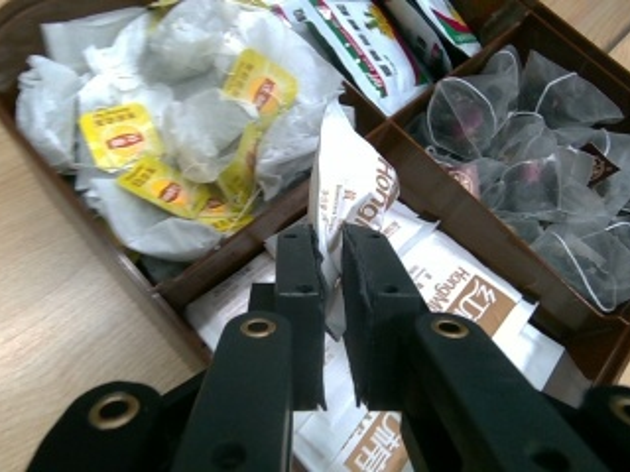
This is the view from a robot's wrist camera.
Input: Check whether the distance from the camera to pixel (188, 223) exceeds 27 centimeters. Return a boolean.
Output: False
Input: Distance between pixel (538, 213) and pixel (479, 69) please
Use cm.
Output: 9.0 centimeters
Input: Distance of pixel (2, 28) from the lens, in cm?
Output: 15.3 centimeters
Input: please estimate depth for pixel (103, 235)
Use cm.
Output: 12.8 centimeters
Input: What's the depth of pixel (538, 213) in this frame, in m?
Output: 0.202 meters
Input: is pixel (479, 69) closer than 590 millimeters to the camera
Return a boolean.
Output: True
